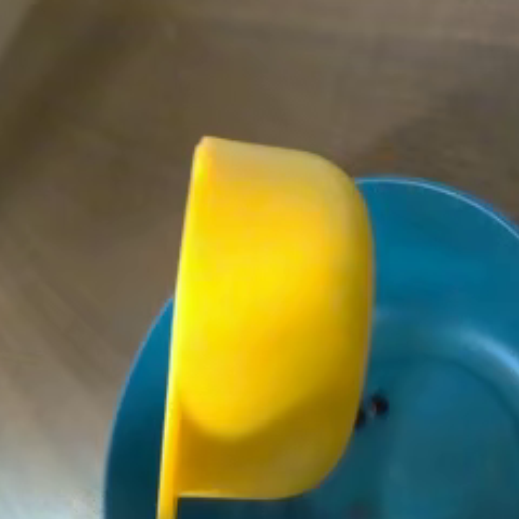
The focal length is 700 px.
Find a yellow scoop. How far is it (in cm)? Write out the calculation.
Location: (275, 269)
Endpoints: (257, 497), (286, 150)
Apparent span = √((286 − 257)² + (497 − 150)²) = 348 px
Real span ≈ 5.5 cm
Distance from the camera = focal length × real span ÷ apparent span = 700 × 5.5 ÷ 348 = 11.1 cm
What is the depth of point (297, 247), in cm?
10.3
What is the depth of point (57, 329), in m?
0.532
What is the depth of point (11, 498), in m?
0.491
